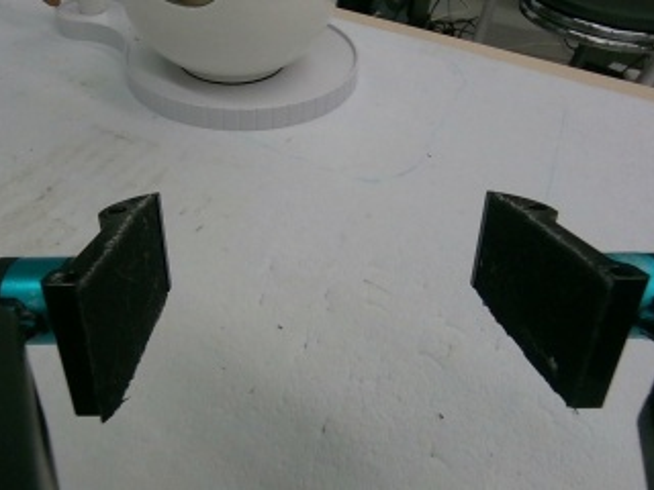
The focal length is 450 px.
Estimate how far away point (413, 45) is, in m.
0.366
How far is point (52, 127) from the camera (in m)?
0.271
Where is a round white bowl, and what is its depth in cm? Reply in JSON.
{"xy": [229, 39], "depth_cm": 24.7}
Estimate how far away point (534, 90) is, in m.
0.320
